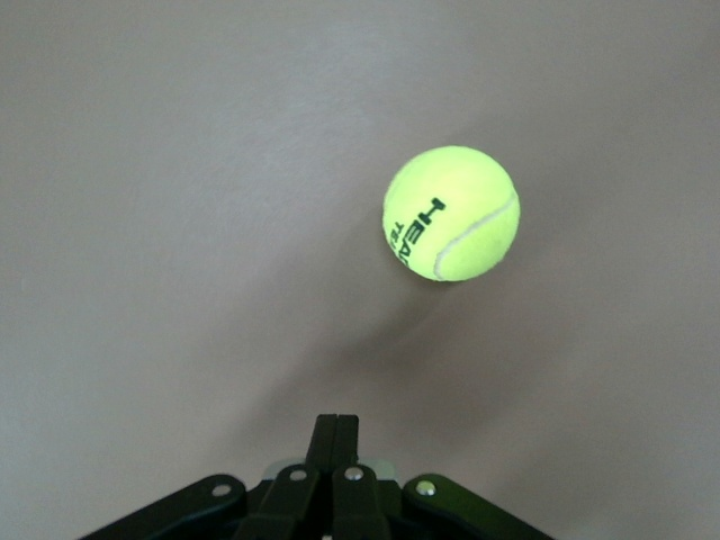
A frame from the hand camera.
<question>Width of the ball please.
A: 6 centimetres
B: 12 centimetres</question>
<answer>A</answer>
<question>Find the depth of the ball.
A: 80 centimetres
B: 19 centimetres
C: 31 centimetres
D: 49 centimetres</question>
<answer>B</answer>
